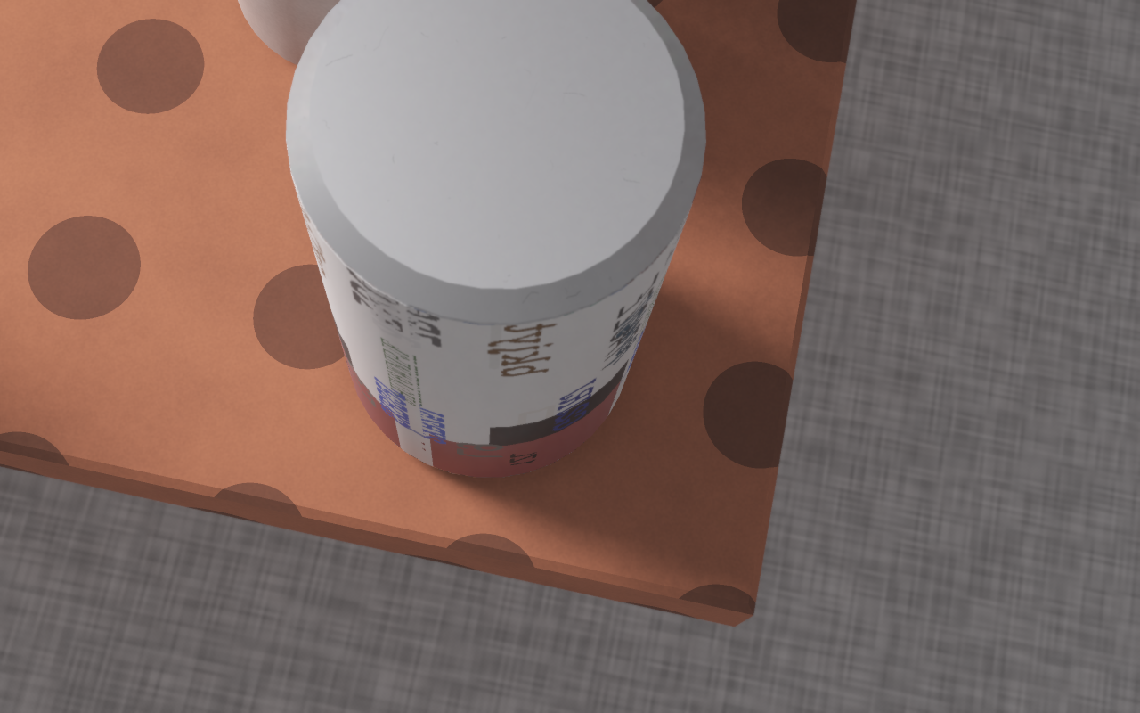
Prompt: Estimate how far pixel (531, 450) lies from the can seen at (493, 211) in the physical scene. Answer in centimetres. Digits only.
Response: 9.6

Prompt: What's the depth to the can seen at (493, 211) (centimetres)? Digits only.
Response: 21.7

Prompt: Is pixel (532, 246) further back in the scene than pixel (1103, 82)? Write 1 for yes and 0 for no.
Response: 0

